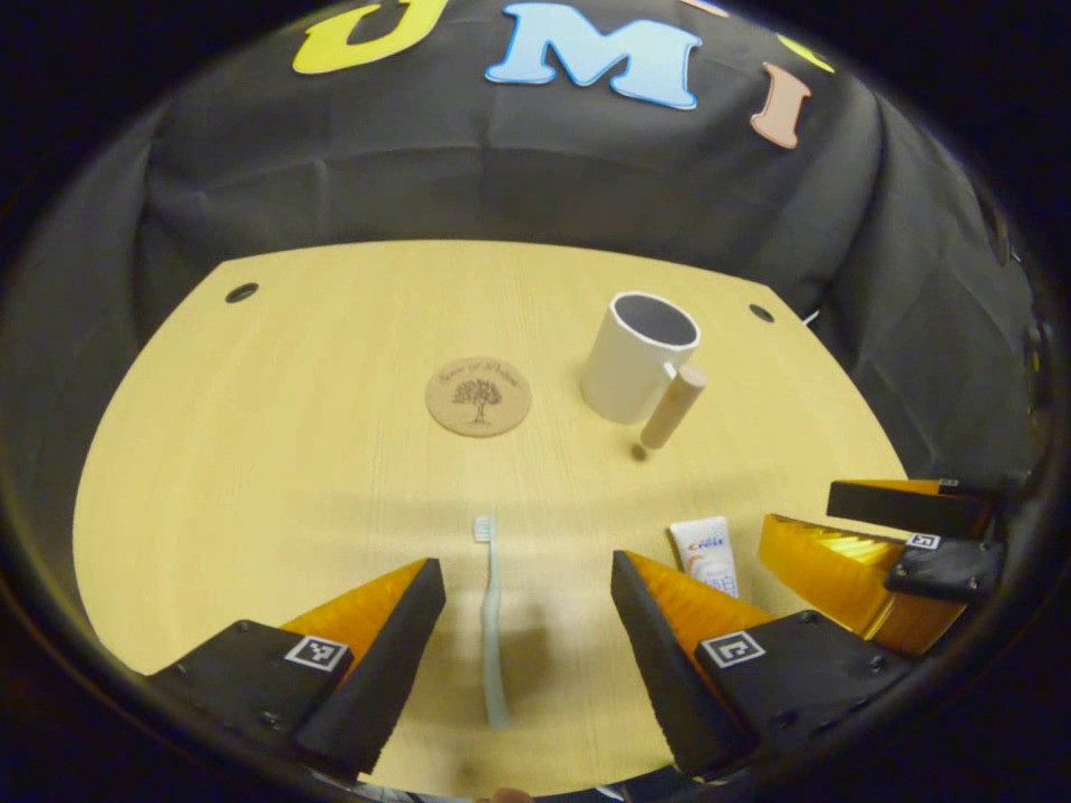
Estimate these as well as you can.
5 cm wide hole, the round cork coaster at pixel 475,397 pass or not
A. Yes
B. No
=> B
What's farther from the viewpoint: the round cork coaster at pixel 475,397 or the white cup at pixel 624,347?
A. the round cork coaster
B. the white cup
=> A
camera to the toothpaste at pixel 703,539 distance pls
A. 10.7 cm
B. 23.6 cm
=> B
